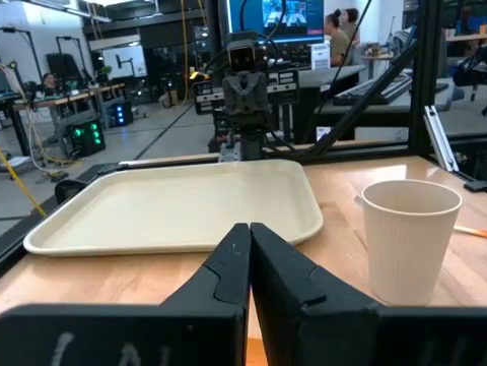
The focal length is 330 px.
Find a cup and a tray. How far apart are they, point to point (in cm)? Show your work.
Cup: at (422, 224), depth: about 27.8 cm
Tray: at (163, 209), depth: about 59.8 cm
Offset across the image: about 27.2 cm
Depth offset = 59.8 - 27.8 = 32.0 cm
Straight-line distance = sqrt(offset across the image^2 + depth offset^2) = sqrt(27.2^2 + 32.0^2) = 42.0 cm
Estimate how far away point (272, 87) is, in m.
0.57
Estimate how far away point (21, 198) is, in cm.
346.0
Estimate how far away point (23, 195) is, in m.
3.52
